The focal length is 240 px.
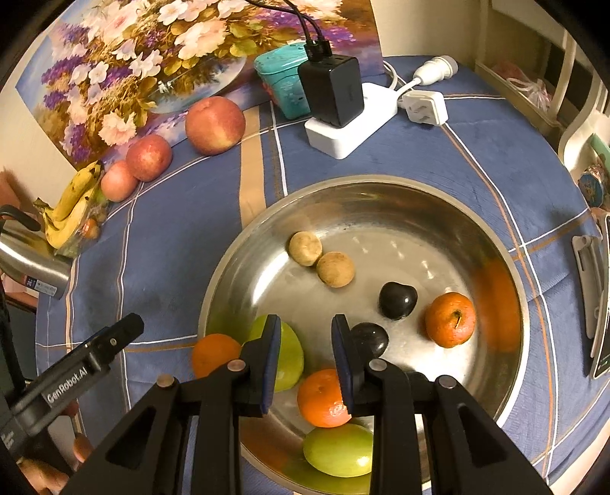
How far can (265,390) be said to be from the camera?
0.07 m

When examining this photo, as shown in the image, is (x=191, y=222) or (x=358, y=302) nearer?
(x=358, y=302)

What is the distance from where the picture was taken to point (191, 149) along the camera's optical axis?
0.29 meters

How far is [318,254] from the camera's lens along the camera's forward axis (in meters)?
0.17

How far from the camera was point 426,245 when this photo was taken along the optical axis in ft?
0.53

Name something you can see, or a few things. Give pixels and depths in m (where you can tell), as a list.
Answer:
- flowered painting (134, 69)
- black charger (332, 90): 0.149 m
- white power strip (351, 130): 0.193 m

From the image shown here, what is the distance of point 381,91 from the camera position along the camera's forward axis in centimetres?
20.1

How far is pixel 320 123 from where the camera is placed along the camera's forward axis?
203mm

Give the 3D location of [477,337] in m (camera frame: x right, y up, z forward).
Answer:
(0.126, -0.056, 0.129)

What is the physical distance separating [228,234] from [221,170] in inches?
3.72

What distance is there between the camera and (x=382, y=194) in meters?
0.16

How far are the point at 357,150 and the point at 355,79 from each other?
0.250 feet

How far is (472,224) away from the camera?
0.434 ft

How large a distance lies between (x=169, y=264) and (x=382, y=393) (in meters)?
0.23

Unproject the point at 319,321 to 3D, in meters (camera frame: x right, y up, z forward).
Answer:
(0.011, -0.044, 0.167)

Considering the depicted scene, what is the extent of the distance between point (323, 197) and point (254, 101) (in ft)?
0.80

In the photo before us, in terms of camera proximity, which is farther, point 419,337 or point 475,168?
point 475,168

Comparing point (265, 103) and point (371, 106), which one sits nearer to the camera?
point (371, 106)
